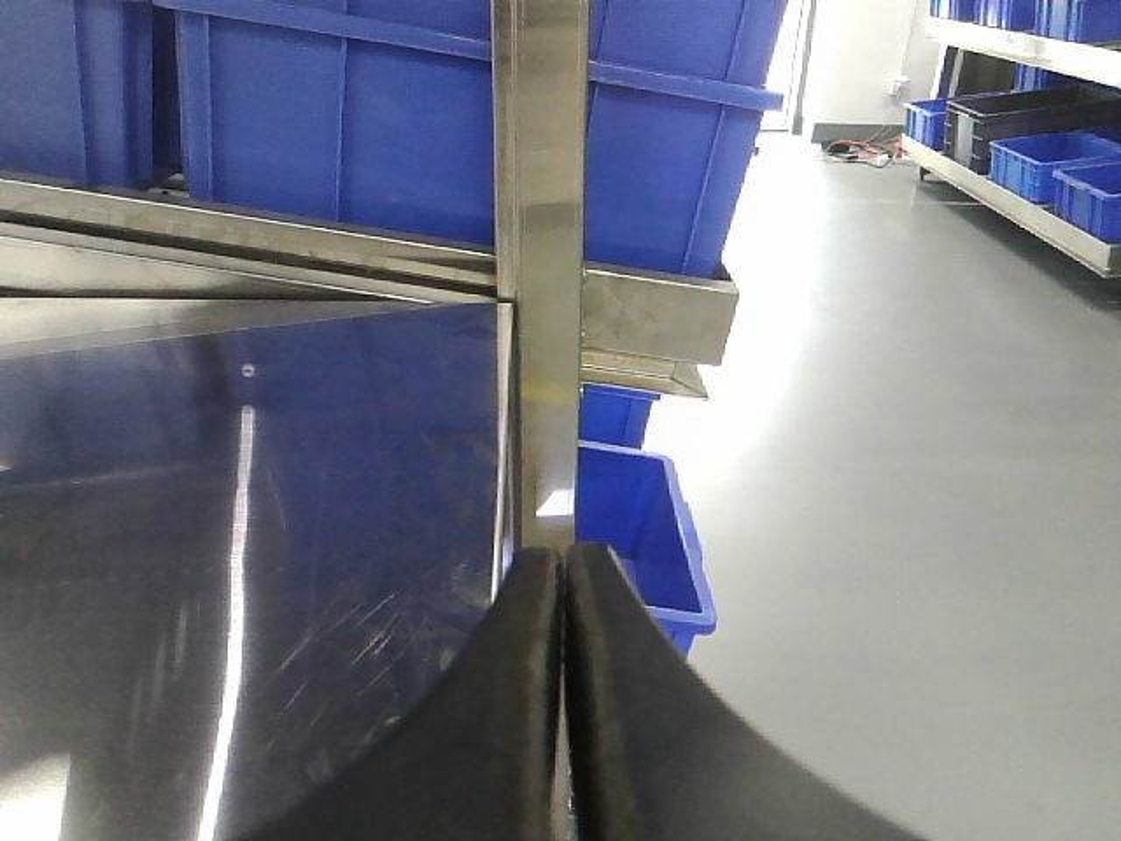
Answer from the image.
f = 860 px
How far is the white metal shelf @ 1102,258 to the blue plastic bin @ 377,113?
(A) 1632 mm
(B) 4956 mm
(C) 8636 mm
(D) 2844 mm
(D) 2844 mm
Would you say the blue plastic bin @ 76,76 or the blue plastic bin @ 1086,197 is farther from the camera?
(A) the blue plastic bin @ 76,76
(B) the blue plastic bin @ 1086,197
(B) the blue plastic bin @ 1086,197
